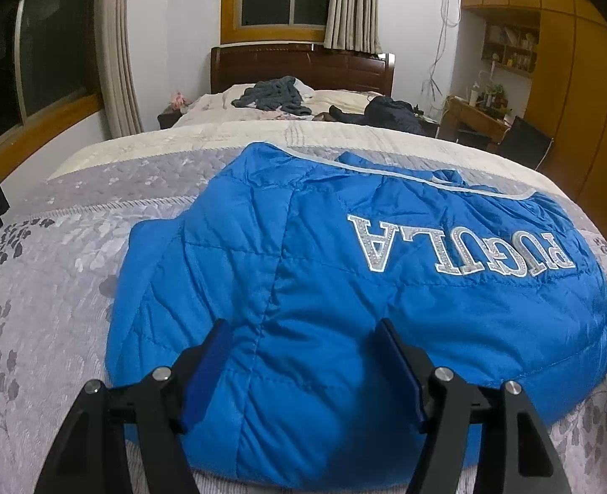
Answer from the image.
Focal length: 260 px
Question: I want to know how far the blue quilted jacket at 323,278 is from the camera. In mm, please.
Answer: About 130 millimetres

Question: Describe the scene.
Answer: Two black gripper jaws reach toward a bright blue quilted garment with silver lettering, lying on a bed with a grey patterned cover. Behind it are a dark headboard with dark clothes piled near it, windows with curtains, and white walls. On the right are a desk with a chair and tall wooden cabinets.

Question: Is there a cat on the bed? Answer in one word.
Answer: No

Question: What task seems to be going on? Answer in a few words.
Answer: Folding clothing

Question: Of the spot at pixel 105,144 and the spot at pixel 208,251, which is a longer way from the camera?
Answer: The spot at pixel 105,144

